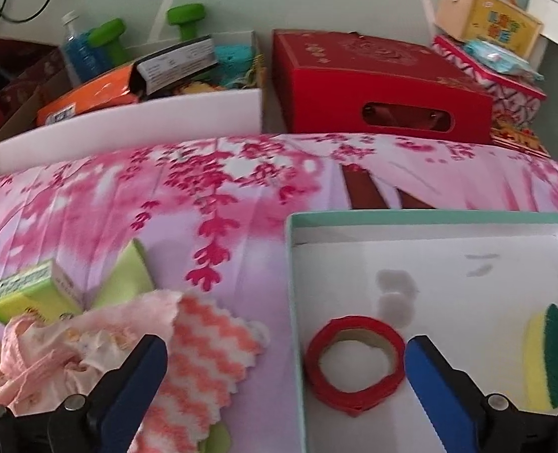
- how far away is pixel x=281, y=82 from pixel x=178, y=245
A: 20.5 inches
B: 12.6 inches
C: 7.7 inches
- B
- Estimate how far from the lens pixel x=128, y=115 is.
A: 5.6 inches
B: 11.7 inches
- B
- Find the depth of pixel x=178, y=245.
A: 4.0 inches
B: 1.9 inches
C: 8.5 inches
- C
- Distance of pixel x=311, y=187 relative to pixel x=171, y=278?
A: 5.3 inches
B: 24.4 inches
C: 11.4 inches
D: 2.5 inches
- A
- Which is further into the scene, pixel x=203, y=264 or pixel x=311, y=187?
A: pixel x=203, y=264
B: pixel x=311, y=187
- B
